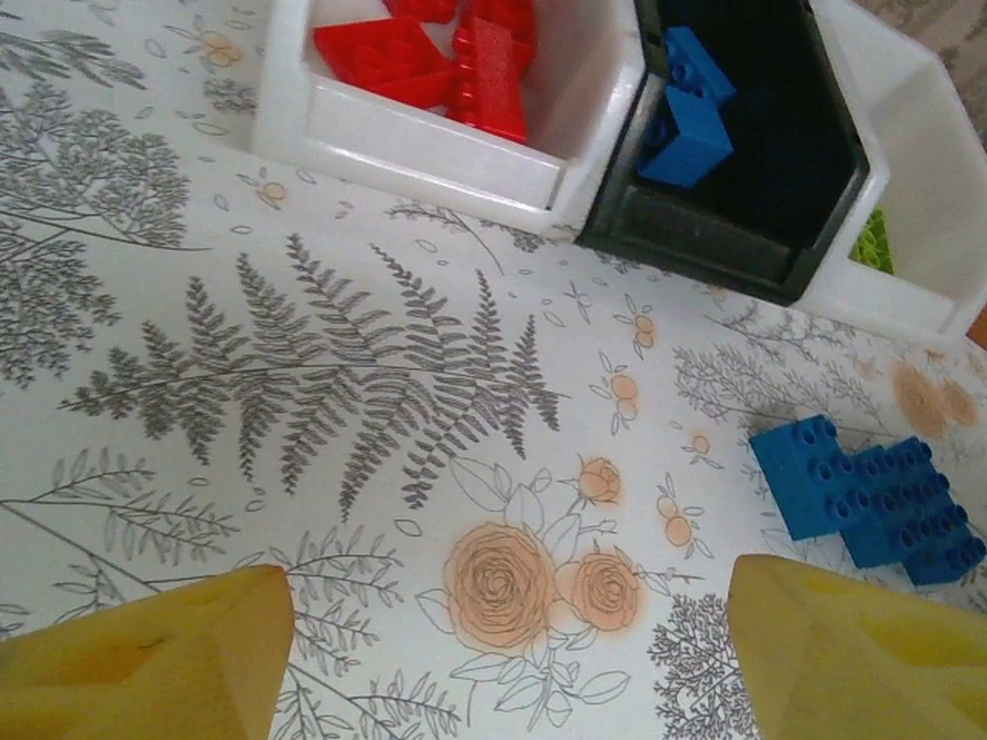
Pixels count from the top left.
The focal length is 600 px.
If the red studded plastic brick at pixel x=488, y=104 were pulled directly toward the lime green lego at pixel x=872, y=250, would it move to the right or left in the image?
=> Right
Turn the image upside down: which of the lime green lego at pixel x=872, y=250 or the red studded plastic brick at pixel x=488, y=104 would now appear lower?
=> The red studded plastic brick
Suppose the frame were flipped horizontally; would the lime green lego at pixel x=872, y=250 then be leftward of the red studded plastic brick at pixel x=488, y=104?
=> Yes
